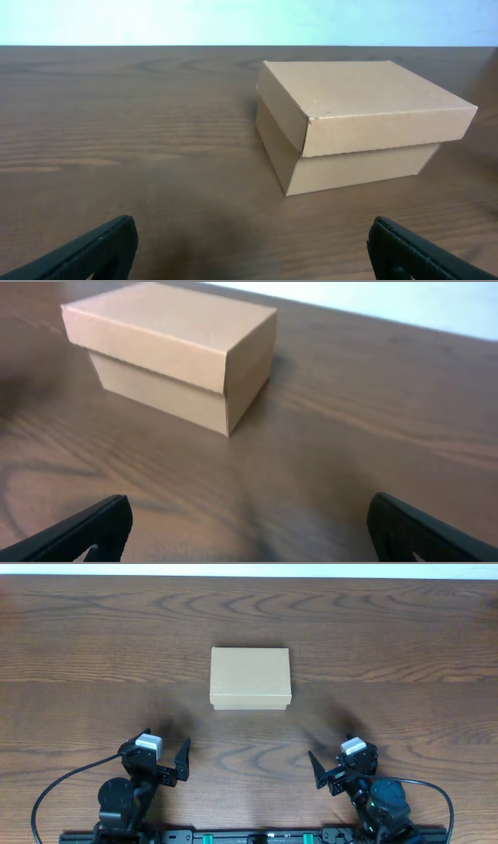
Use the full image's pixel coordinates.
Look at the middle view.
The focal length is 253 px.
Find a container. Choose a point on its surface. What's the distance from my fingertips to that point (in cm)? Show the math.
Where the fingertips would meet: at (246, 513), depth ≈ 9.5 cm
Container: at (172, 348), depth ≈ 22.4 cm
Ahead = object depth − fingertip depth = 22.4 − 9.5 = 12.9 cm
Right of the fingertips ≈ -6.6 cm
Down from the fingertips ≈ -9.9 cm
Total distance = √(ahead² + right² + down²) = √(12.9² + (-6.6)² + (-9.9)²) = 17.5 cm
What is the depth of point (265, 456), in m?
0.272
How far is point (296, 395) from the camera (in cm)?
34.3
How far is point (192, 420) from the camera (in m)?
0.299
